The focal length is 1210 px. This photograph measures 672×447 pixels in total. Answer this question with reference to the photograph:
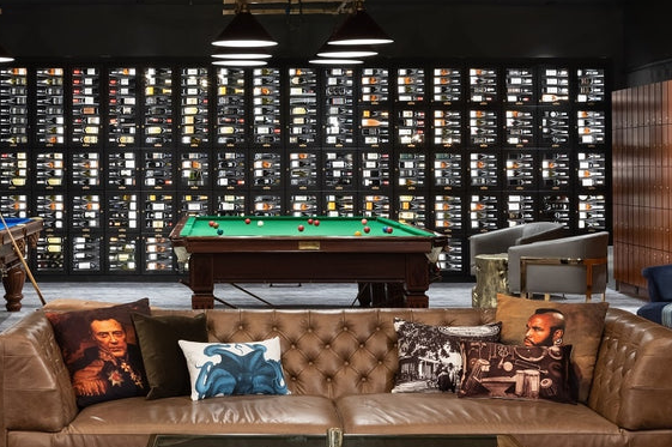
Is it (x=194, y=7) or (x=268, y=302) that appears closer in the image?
(x=268, y=302)

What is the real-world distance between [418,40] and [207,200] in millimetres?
3073

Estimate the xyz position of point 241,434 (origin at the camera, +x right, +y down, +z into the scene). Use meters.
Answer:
(-0.34, 0.76, 4.37)

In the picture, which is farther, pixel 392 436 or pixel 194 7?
pixel 194 7

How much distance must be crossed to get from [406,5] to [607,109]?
260 cm

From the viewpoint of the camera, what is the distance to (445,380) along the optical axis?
5.12 meters

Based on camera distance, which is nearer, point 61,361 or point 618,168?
point 61,361

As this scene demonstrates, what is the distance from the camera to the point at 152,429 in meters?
4.46

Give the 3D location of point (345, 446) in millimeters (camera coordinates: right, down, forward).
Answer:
(30, 750, 4097)

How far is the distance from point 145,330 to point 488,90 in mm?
9591

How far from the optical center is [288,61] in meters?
13.8

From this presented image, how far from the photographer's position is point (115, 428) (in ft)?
14.6

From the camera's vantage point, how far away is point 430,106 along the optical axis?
13998mm

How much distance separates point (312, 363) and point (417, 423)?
0.82 m

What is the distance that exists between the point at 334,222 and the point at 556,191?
4296 millimetres

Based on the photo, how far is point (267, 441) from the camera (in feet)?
13.6

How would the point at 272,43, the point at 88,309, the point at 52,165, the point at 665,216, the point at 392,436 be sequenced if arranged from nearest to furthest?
the point at 392,436 < the point at 88,309 < the point at 272,43 < the point at 665,216 < the point at 52,165

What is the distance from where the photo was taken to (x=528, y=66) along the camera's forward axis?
14060mm

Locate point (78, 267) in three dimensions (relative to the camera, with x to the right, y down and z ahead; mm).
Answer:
(-2963, 513, 13712)

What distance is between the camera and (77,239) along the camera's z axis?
44.9ft

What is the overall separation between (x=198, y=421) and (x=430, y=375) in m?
1.10

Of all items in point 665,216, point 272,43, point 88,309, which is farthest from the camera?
point 665,216

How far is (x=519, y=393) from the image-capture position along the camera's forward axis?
4.94 m
